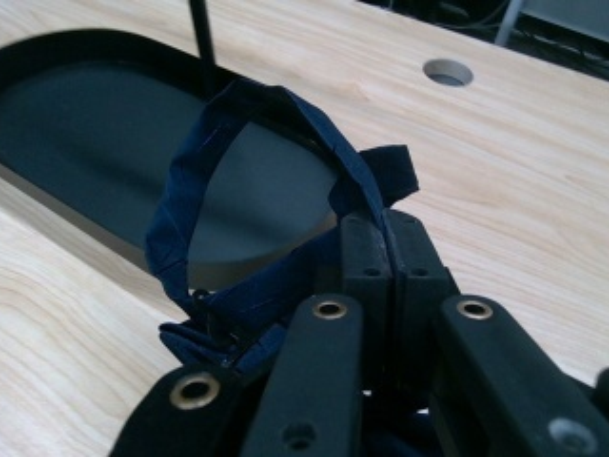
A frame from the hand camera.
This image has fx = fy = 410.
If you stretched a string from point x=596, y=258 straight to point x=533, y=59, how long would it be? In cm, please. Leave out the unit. 25.6
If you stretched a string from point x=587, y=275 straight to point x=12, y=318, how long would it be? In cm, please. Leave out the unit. 33.3
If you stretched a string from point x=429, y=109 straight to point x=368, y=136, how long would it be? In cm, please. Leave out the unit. 6.9
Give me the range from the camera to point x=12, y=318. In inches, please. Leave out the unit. 9.0
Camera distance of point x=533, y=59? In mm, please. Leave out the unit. 412
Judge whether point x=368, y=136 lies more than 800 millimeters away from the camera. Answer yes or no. No
